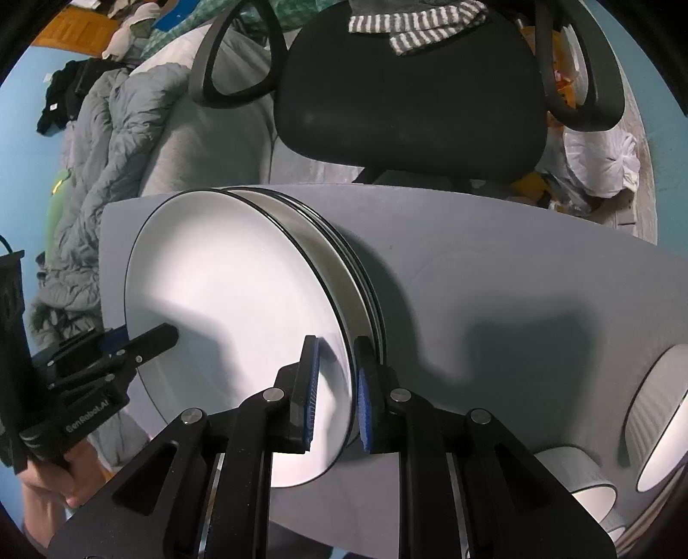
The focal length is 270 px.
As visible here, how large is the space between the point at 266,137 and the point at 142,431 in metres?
0.986

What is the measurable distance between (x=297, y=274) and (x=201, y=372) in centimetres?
11.2

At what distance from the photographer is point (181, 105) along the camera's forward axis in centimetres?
54.9

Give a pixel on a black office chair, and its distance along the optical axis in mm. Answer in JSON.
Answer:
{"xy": [409, 99], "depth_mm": 314}

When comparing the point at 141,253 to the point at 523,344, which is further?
the point at 141,253

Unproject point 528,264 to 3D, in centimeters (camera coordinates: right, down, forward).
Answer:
(10.1, -0.8, 11.1)

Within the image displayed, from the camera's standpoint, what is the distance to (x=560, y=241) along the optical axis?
0.333 ft

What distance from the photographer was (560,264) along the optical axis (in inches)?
4.06

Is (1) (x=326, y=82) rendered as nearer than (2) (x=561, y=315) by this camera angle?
No

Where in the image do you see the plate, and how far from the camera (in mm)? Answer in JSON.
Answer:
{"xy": [232, 310], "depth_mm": 149}

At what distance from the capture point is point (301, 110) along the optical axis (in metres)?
0.377

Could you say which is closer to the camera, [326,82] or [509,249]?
[509,249]

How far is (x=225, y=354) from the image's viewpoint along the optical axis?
0.156m

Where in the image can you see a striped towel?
(422, 26)

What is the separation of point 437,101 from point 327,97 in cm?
17.4

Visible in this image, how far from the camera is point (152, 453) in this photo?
46 mm

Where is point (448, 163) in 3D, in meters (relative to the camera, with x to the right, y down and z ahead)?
(0.160, -0.163, 0.324)

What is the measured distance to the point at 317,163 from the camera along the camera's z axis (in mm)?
877

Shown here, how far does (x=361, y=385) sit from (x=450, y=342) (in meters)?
0.070

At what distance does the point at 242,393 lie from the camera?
156 mm
